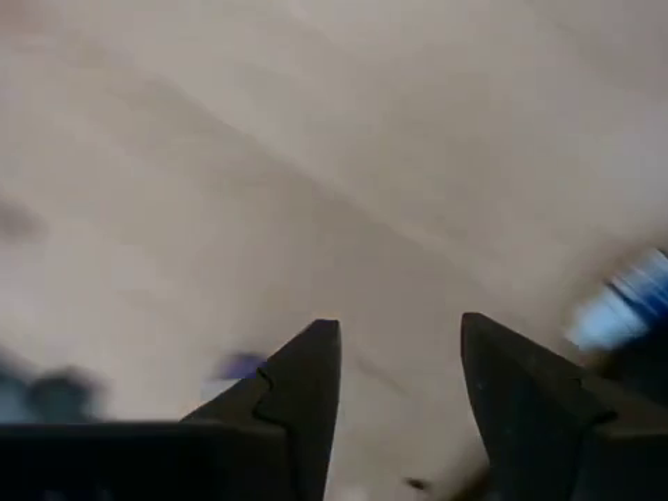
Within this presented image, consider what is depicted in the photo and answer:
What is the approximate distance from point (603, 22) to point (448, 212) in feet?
0.26

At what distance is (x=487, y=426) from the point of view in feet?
0.29

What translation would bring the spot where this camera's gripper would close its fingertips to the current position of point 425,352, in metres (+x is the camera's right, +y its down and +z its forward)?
(0.024, 0.027, 0.092)

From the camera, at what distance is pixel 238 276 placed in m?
0.21

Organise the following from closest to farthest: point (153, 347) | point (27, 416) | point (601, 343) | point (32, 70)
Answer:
1. point (601, 343)
2. point (32, 70)
3. point (153, 347)
4. point (27, 416)

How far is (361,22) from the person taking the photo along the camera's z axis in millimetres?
160

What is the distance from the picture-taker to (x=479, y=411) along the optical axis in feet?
0.30

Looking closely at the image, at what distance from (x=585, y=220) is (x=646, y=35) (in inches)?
2.51

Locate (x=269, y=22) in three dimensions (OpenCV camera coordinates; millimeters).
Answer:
(-24, -84, 168)

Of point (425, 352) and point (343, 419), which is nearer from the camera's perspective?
point (425, 352)

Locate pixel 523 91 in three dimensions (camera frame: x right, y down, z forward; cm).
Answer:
(6.7, -5.6, 15.5)

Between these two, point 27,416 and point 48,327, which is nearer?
point 48,327

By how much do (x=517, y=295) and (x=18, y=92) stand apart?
0.23m

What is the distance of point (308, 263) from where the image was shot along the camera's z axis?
7.84 inches

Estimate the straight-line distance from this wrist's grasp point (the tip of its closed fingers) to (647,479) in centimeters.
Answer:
6.5

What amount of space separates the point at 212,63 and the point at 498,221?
128mm

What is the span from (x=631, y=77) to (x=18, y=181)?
0.856ft

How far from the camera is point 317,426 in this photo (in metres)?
0.07

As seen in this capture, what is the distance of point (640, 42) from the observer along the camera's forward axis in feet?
0.46

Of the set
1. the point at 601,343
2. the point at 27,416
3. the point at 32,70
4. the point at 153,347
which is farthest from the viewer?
the point at 27,416

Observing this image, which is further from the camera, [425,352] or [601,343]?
[425,352]

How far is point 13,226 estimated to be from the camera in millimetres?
231

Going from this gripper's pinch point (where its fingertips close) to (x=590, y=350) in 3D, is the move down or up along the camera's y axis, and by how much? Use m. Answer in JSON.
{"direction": "down", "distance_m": 0.022}

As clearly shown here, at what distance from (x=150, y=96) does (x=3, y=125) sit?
7.8 cm

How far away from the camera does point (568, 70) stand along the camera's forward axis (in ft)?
0.49

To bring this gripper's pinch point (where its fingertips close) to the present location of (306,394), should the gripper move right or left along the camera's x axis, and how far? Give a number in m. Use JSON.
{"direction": "left", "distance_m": 0.020}

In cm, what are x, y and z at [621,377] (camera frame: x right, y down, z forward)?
(11.5, 5.1, 17.3)
